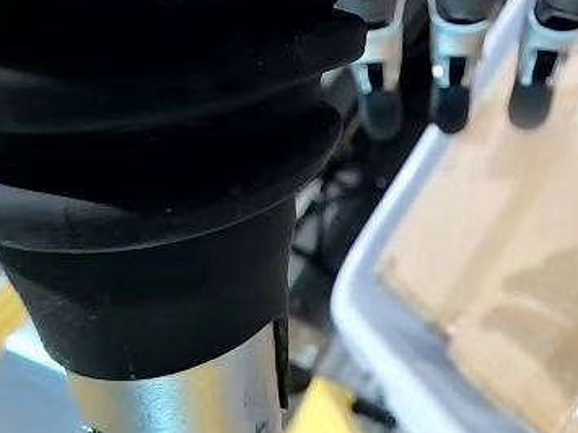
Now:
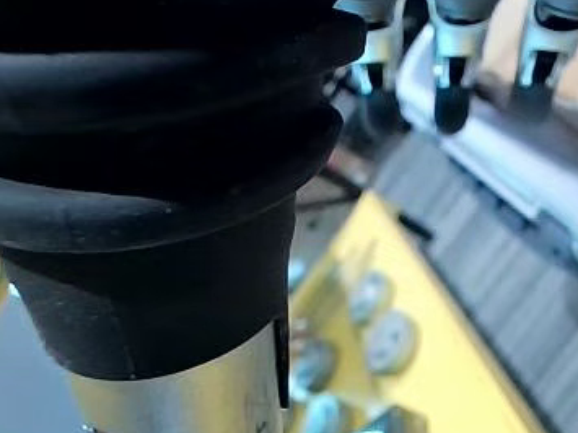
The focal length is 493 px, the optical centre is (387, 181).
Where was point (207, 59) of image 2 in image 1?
on the gripper
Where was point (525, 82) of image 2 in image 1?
on the gripper
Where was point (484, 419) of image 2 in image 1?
out of view
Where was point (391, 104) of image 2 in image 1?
on the gripper
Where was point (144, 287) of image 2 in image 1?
on the gripper
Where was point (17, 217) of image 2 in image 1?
on the gripper
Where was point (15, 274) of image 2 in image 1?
on the gripper
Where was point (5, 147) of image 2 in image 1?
on the gripper
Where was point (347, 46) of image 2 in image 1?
on the gripper
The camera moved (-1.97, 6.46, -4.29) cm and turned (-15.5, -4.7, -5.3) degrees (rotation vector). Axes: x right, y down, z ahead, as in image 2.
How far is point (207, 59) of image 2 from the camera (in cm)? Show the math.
Match in image 1: it moves with the camera, so can't triangulate
Depth by eye ≈ 5.2 cm
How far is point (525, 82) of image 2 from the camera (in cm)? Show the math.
Match in image 1: it moves with the camera, so can't triangulate
Depth by eye ≈ 13.0 cm
